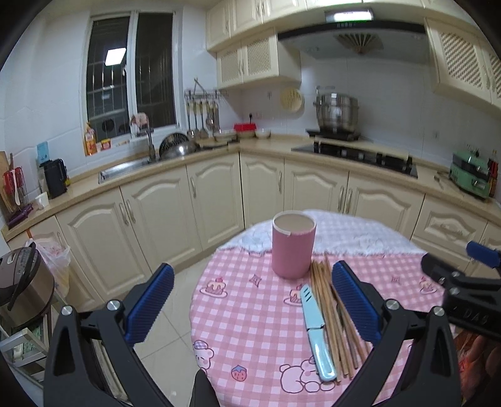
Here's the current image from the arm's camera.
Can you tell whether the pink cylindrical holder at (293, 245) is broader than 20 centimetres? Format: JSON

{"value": false}

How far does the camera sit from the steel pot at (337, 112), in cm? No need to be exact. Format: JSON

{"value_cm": 96}

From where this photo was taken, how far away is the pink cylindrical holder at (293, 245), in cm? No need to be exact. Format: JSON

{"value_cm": 33}

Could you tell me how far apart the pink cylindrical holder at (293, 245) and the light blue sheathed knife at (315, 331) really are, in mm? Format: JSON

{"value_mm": 152}

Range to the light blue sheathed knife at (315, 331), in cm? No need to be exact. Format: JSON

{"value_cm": 24}

